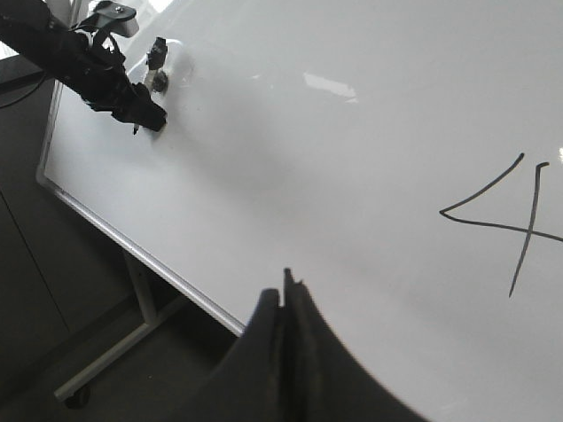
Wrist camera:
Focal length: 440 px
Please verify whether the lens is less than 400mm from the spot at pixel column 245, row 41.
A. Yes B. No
B. No
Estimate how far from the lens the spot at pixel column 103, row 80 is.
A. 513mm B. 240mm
A. 513mm
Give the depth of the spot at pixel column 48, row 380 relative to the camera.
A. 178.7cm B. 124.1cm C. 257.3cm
B. 124.1cm
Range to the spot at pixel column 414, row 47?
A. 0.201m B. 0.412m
B. 0.412m
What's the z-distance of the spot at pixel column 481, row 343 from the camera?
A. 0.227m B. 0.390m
B. 0.390m
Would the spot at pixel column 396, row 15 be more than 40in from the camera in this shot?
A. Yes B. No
B. No
